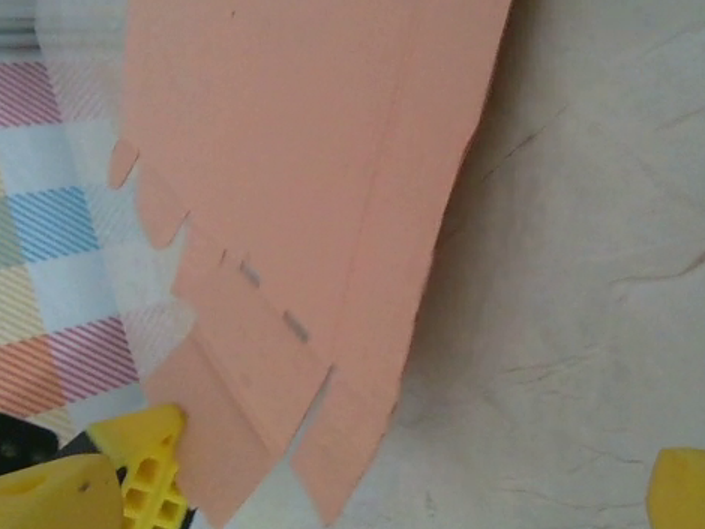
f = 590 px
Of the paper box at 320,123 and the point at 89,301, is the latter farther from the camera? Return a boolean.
true
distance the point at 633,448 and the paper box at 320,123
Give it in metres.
approx. 0.150 metres
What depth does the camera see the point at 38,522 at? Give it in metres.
approx. 0.076 metres
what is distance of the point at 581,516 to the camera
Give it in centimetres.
approx. 17.6 centimetres
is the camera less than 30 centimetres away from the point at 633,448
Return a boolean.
true
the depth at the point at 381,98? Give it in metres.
approx. 0.192 metres
